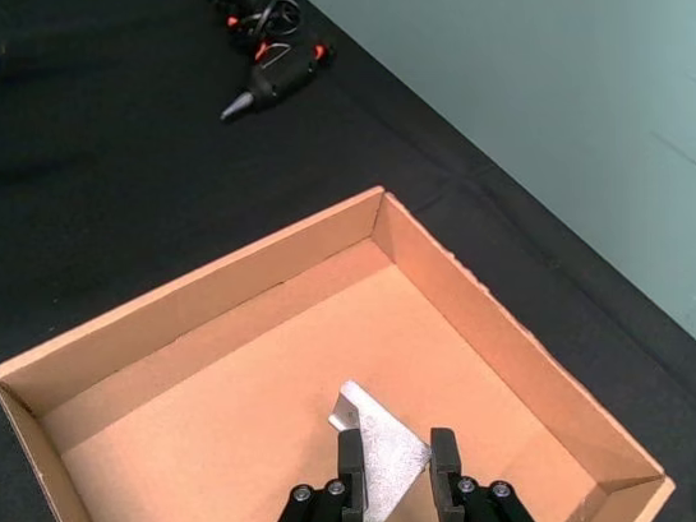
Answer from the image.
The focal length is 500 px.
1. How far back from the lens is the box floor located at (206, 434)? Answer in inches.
I'd estimate 8.9 inches.
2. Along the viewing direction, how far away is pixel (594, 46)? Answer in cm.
I'd estimate 55.1 centimetres.
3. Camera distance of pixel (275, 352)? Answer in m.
Its depth is about 0.255 metres.
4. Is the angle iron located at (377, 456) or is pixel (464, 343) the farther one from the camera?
Pixel (464, 343) sits farther back.
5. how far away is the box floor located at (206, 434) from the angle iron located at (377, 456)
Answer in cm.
roughly 10.3 centimetres
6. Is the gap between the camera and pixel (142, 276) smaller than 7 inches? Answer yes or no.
No.
